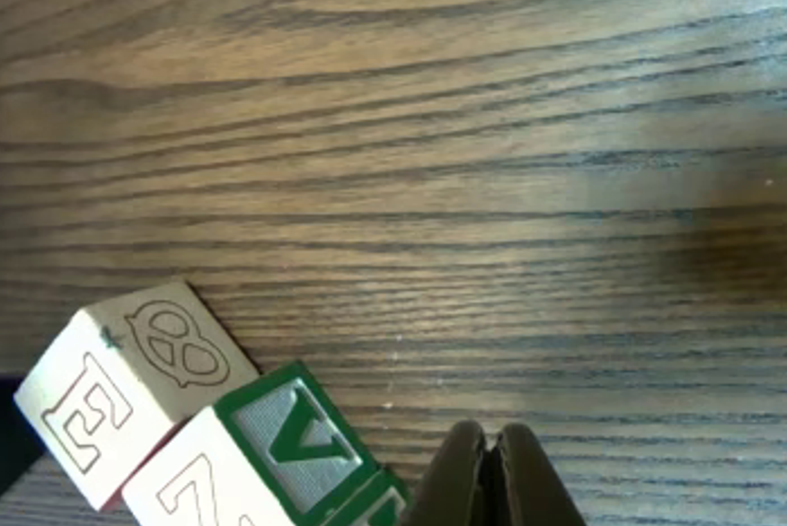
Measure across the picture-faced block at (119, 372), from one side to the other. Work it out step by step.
Actual size ≈ 2.9 cm
Edge pixels: (73, 319), (171, 431)
Apparent size = √((171 − 73)² + (431 − 319)²) = 149 px
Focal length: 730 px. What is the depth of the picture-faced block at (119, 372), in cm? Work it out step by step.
Depth = focal length × actual size / apparent size = 730 × 2.9 / 149 = 14.2 cm
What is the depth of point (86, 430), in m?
0.143
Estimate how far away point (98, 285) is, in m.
0.179
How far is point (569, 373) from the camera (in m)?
0.142
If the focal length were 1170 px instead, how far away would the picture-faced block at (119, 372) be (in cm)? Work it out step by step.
Depth = focal length × actual size / apparent size = 1170 × 2.9 / 149 = 22.8 cm
